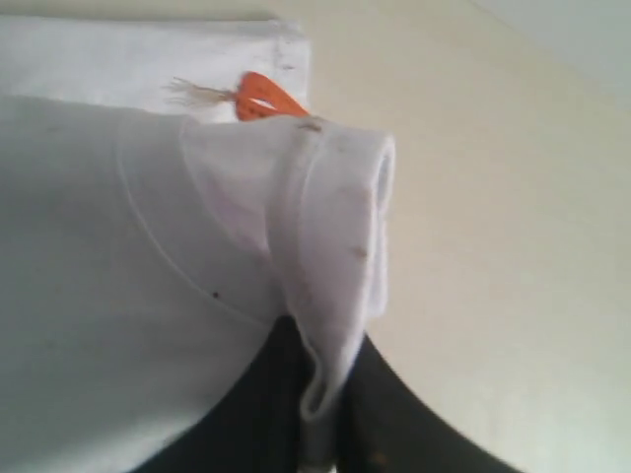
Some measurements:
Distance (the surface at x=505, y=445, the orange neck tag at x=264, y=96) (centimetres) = 25.8
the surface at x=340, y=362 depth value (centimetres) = 9.3
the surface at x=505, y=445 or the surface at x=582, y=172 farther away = surface at x=582, y=172
